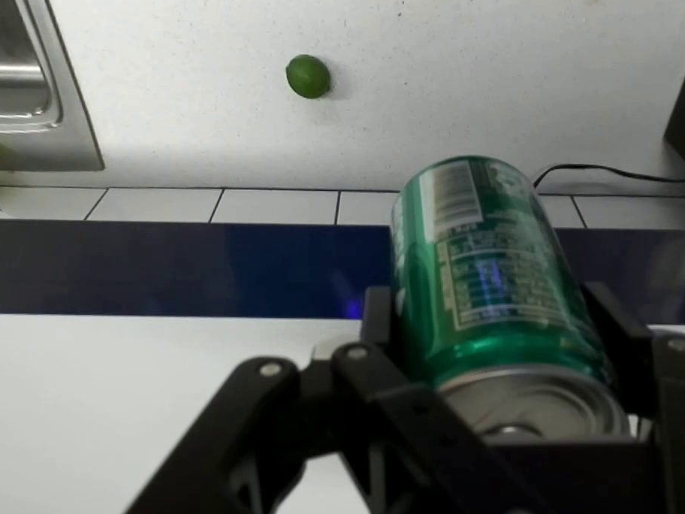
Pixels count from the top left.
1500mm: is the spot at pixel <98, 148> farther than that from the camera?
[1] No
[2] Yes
1

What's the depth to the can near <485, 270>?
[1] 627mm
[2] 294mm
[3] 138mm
3

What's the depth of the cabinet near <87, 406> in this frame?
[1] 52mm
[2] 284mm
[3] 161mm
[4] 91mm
2

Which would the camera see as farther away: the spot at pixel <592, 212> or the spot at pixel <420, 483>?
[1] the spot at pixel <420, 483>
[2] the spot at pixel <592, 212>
2

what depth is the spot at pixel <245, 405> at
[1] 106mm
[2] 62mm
1

